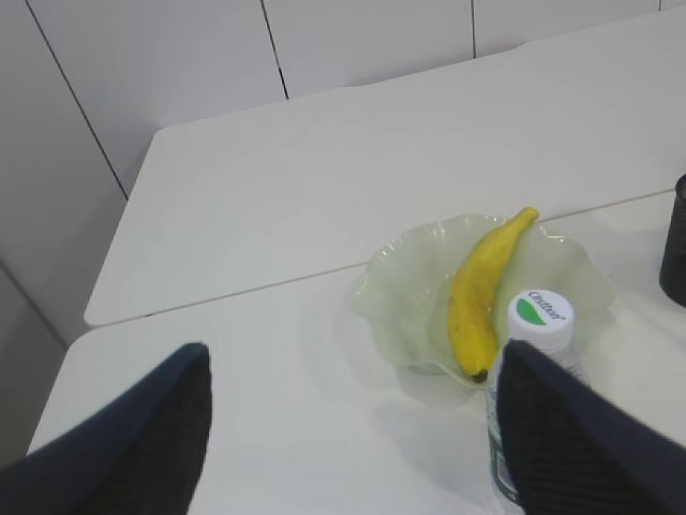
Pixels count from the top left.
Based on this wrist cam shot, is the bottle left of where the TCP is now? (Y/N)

N

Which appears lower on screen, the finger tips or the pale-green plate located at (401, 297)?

the finger tips

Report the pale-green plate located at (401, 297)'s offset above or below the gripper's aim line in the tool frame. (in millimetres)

170 down

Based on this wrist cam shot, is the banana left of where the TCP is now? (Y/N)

N

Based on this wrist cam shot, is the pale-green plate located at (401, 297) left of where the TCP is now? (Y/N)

N

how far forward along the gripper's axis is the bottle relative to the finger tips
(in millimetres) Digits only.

136

